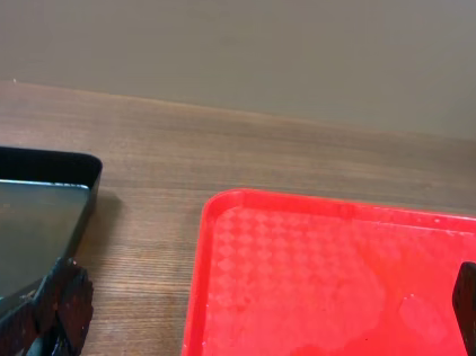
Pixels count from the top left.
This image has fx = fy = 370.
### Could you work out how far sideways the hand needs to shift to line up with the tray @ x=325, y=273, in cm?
Looks like 4.9 centimetres to the right.

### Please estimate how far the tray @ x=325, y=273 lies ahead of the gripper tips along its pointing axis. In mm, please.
Around 183 millimetres to go.

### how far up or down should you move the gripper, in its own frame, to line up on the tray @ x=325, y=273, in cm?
Move 17.4 centimetres down.

